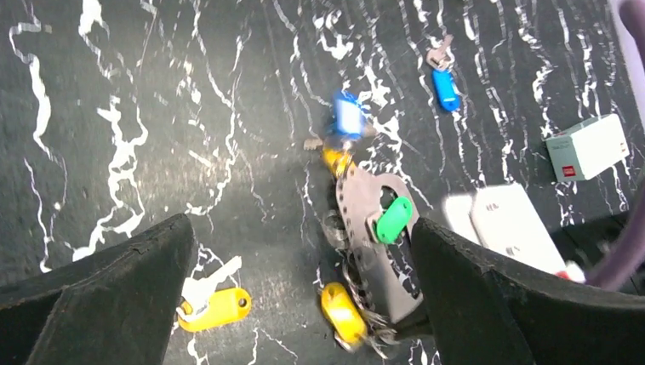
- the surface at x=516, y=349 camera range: 3.1 inches
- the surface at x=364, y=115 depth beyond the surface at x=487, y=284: 9.3 inches
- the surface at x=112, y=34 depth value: 9.3 inches
